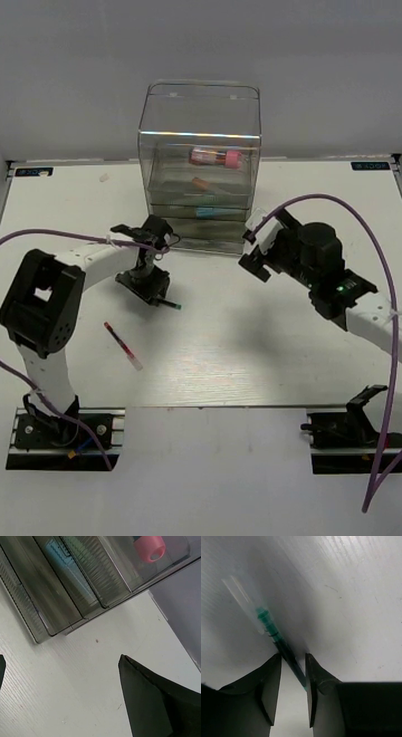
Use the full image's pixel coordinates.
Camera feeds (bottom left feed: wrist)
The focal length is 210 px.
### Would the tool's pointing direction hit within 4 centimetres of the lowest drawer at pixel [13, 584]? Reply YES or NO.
NO

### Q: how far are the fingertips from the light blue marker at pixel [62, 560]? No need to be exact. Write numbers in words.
Twenty-one centimetres

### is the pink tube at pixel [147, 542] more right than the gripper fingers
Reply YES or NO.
YES

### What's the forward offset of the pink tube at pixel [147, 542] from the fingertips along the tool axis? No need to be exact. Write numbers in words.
Twenty-three centimetres

